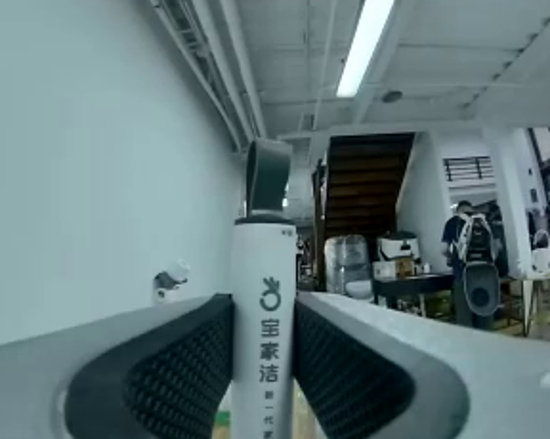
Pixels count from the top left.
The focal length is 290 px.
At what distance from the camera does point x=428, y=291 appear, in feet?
Roughly 9.1 feet from the viewpoint.

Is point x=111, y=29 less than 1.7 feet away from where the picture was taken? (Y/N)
N

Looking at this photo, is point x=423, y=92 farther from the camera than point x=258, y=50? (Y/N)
Y

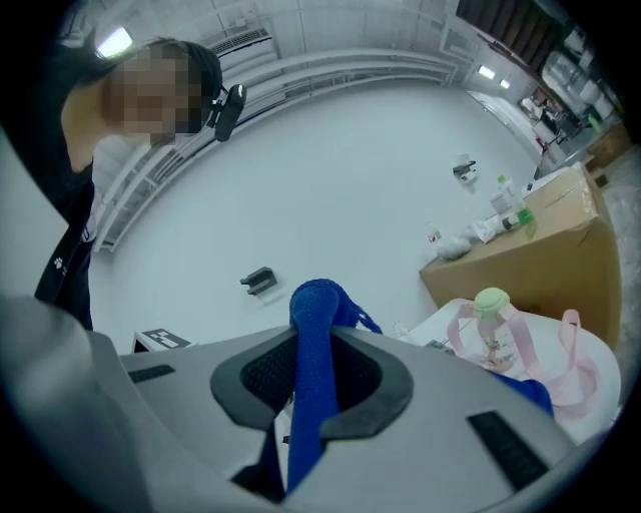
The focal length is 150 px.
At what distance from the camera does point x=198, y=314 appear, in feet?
Roughly 2.9 feet from the viewpoint.

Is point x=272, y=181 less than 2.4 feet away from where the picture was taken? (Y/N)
N

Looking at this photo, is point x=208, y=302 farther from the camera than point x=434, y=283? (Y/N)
Y

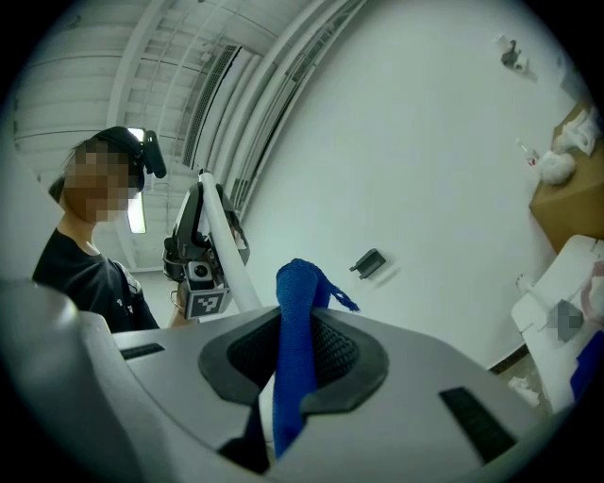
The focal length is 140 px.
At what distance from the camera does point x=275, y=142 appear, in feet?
Roughly 4.8 feet from the viewpoint.

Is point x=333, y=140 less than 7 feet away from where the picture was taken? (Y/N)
Y

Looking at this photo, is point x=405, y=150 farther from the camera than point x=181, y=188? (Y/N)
N

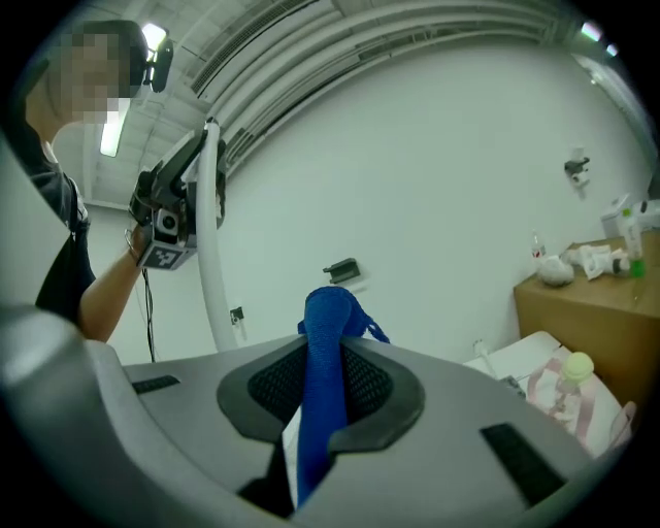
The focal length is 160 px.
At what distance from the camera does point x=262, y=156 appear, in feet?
Roughly 4.4 feet from the viewpoint.

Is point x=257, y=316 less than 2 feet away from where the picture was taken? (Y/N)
N

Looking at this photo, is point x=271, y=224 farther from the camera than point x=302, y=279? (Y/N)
Y

